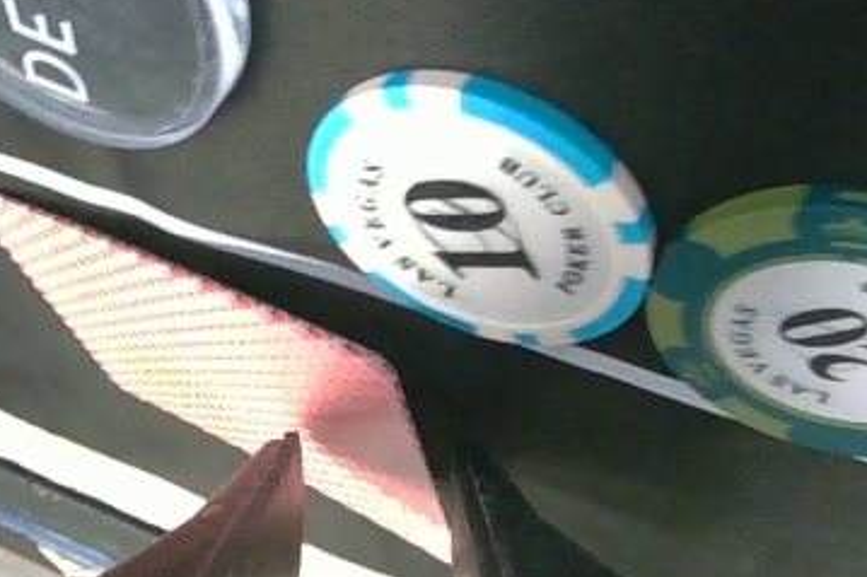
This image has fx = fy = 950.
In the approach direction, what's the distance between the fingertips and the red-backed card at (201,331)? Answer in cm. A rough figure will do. About 2cm, forward only.
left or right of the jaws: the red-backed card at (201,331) Left!
